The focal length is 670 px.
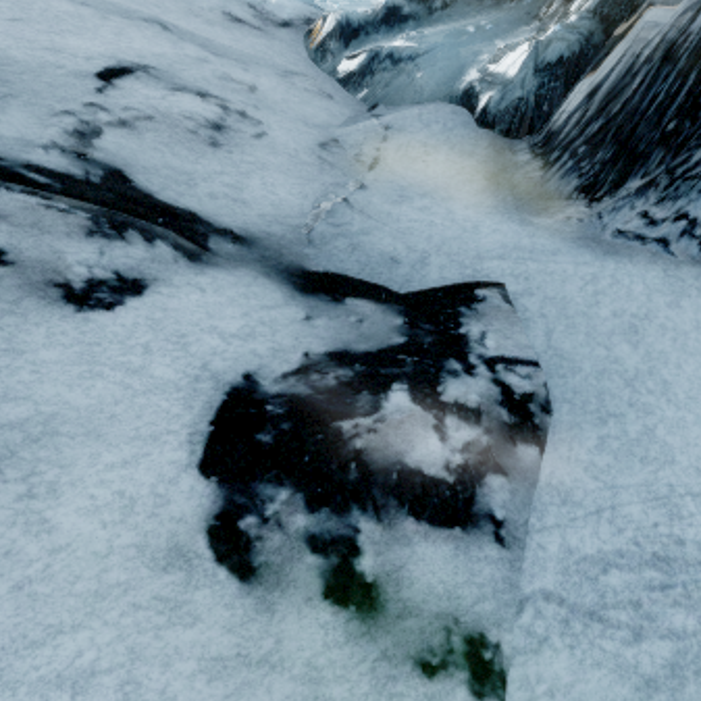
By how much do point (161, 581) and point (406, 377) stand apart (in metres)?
1.63

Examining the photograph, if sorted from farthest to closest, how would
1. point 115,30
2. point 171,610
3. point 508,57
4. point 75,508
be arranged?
point 115,30 → point 508,57 → point 75,508 → point 171,610

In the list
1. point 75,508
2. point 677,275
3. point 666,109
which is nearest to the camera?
point 75,508

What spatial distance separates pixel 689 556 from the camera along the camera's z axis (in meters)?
3.15

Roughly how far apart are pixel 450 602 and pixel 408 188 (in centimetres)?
466

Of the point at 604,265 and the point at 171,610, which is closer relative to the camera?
the point at 171,610

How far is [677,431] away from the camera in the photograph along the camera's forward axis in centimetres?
378

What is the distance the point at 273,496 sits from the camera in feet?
10.6

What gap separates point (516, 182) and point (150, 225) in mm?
4007

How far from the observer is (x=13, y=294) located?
147 inches

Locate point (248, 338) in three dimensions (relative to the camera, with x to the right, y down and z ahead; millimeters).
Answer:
(-562, -94, 4027)

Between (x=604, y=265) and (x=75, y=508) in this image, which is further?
(x=604, y=265)

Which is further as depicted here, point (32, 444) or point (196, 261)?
point (196, 261)

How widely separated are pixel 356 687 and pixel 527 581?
36.6 inches

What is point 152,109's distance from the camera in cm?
643

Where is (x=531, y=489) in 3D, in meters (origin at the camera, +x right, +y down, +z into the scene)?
(0.98, 0.73, 3.53)

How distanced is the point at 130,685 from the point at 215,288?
7.62 ft

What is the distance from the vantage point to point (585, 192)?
619cm

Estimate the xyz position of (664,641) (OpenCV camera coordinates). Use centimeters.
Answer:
(139, 127, 287)

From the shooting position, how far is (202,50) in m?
8.61

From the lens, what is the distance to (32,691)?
8.41 ft

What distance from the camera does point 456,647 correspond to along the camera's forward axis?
290 cm

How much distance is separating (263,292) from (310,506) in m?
1.69
